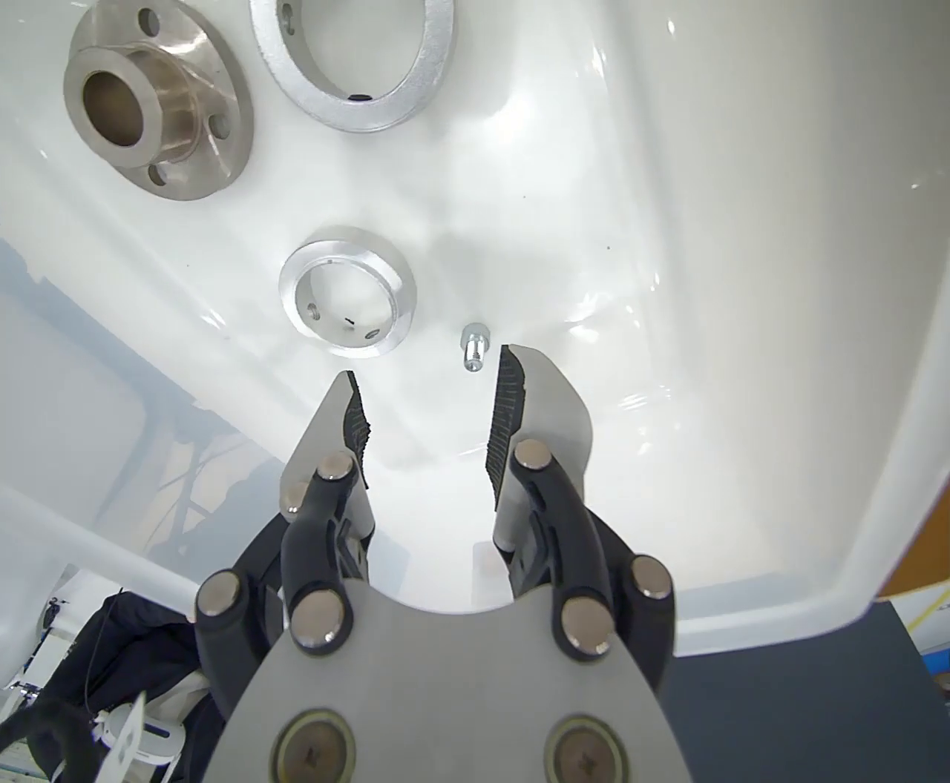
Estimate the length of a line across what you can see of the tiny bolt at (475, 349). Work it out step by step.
Actual size ≈ 2.1 cm
Edges: (475, 322), (475, 371)
Size in the image = 371 - 322 = 49 px
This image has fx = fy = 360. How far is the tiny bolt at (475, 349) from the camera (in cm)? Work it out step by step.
Depth = focal length × actual size / size in the image = 360 × 2.1 / 49 = 15.4 cm
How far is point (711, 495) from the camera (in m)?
0.220
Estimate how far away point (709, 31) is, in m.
0.083
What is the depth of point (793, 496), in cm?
21.6
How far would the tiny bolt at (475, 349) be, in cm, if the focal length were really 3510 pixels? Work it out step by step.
Depth = focal length × actual size / size in the image = 3510 × 2.1 / 49 = 150.4 cm
